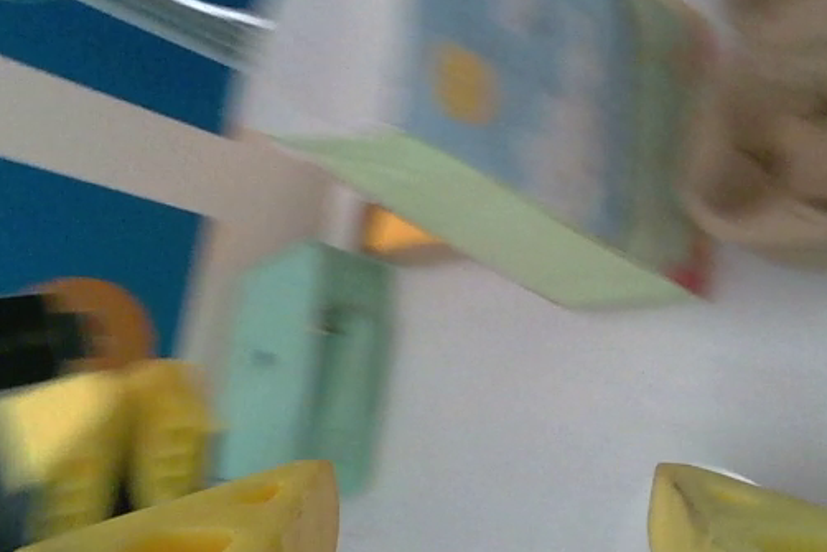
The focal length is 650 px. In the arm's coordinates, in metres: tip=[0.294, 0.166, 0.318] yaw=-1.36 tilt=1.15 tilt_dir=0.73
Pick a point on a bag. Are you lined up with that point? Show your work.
Bag: at (521, 81)
Spot straight below the gripper: right of the image
Gap right in the image ~ -0.074 m
Gap up in the image ~ 0.174 m
Image right, in the arm's axes = (cos(yaw), sin(yaw)) = (cos(-1.36), sin(-1.36)) = (0.209, -0.978)
Image up, in the arm's axes = (-sin(yaw), cos(yaw)) = (0.978, 0.209)
Move = gap right * image right + gap up * image up = -0.074 * (0.209, -0.978) + 0.174 * (0.978, 0.209) = (0.155, 0.109) m
New position = tip + move = (0.294, 0.166) + (0.155, 0.109) = (0.449, 0.275) m
Length of the move = sqrt(0.155**2 + 0.109**2) = 0.189 m
Lined up (within 0.02 m)? 0.189 >= 0.02, so no
